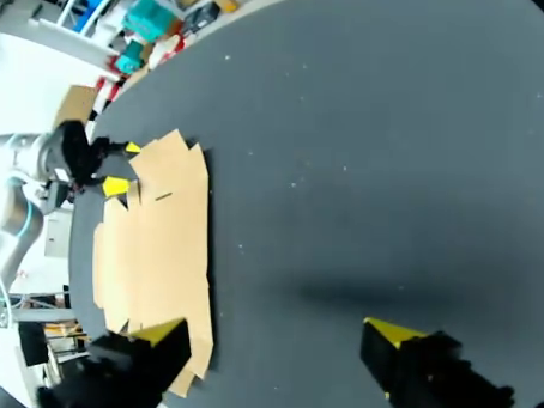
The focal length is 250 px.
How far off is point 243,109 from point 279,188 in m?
0.124

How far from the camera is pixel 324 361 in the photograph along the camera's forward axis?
0.186 m

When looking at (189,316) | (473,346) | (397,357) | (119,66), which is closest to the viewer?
(397,357)

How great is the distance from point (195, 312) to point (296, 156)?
0.214 metres

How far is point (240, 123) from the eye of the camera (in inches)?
11.67

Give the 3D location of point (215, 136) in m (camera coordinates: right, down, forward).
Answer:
(-0.074, -0.089, 0.316)

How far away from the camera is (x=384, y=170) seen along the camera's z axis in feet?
0.649

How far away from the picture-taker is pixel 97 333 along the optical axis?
17.13 inches

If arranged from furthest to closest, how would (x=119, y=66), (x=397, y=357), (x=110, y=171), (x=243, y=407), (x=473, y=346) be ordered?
(x=119, y=66)
(x=110, y=171)
(x=243, y=407)
(x=473, y=346)
(x=397, y=357)

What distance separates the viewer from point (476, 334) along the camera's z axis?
0.127 metres

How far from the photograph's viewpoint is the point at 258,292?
0.236 meters

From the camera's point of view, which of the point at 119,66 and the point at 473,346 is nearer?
the point at 473,346

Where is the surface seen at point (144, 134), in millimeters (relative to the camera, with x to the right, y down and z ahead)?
(-250, -142, 438)

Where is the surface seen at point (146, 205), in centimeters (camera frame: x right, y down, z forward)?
(-20.1, -0.1, 36.8)

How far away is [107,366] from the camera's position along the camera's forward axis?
51 mm

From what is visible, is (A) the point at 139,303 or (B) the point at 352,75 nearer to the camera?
(B) the point at 352,75

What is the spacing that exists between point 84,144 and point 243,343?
15.46 inches

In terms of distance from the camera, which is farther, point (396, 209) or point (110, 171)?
point (110, 171)

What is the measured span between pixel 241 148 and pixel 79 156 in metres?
0.283

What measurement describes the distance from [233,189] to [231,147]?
0.179 feet

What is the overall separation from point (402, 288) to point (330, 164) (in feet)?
0.412

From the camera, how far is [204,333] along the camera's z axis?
25.9 centimetres

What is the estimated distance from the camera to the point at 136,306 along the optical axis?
1.133 ft
